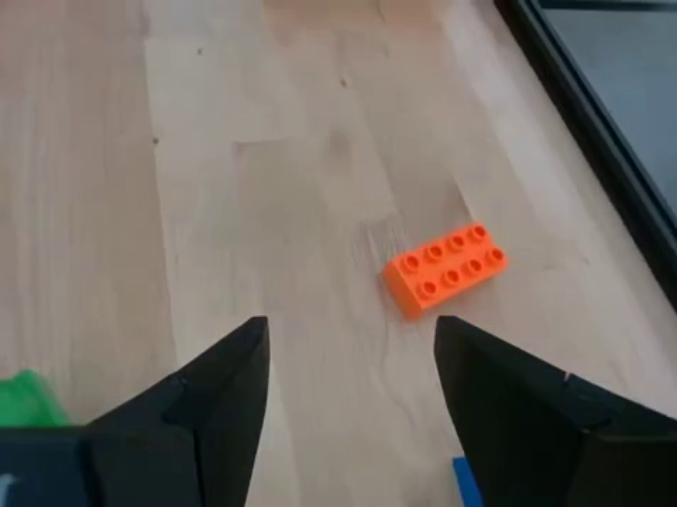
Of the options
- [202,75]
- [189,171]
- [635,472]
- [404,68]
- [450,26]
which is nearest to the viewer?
[635,472]

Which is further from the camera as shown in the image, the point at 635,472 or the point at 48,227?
the point at 48,227

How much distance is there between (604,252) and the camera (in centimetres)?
30.2

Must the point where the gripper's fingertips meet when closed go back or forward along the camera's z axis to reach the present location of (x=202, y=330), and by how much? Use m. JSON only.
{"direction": "forward", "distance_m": 0.110}

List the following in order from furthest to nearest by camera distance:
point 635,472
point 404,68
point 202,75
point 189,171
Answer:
point 404,68 → point 202,75 → point 189,171 → point 635,472

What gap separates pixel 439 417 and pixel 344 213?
0.122m

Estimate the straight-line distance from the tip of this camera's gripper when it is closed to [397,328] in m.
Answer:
0.139

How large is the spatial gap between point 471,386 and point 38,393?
0.557 ft

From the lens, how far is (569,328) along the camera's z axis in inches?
10.60

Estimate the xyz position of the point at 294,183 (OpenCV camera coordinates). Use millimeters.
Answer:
(-27, -42, 271)

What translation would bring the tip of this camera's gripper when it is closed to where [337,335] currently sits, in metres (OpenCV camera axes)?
(-0.004, 0.023, 0.125)

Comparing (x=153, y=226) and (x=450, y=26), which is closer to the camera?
(x=153, y=226)

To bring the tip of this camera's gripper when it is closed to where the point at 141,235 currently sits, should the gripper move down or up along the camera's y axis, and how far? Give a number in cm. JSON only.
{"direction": "up", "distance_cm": 2.8}

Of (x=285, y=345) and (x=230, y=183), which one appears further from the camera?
(x=230, y=183)

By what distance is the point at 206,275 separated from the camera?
23.2cm

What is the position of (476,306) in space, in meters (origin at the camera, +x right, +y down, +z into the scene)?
(0.077, 0.030, 0.262)

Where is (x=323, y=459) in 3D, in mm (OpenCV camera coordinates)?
(-7, 94, 206)

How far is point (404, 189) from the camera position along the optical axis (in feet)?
0.944

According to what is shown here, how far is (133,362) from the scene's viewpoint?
0.205 metres

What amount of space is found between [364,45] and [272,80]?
8.3 centimetres

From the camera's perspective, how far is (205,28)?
31.4 centimetres

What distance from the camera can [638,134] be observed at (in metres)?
1.736

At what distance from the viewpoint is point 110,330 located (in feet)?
0.685

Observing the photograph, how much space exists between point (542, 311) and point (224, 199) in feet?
0.635

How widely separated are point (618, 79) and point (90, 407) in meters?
2.199

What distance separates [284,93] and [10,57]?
0.559 feet

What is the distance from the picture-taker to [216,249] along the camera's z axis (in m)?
0.240
